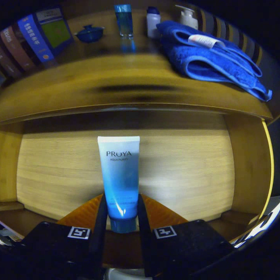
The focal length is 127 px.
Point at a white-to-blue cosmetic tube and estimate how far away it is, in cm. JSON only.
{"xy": [120, 175], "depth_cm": 11.0}
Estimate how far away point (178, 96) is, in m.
0.13
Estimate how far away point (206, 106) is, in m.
0.12
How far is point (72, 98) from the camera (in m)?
0.15
